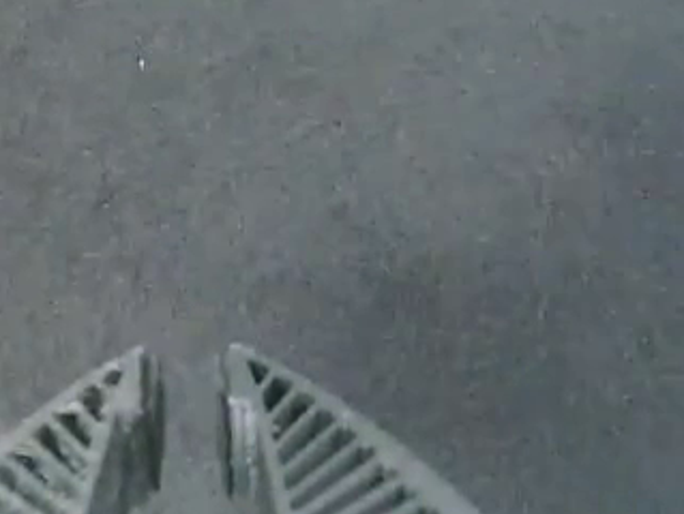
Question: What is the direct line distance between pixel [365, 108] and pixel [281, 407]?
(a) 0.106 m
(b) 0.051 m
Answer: (a) 0.106 m

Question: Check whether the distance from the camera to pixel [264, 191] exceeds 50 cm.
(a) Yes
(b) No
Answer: (b) No

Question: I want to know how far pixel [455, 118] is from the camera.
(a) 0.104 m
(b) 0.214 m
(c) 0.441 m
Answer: (b) 0.214 m

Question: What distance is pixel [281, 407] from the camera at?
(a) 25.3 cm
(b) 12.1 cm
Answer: (b) 12.1 cm

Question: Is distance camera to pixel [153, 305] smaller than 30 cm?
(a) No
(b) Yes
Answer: (b) Yes

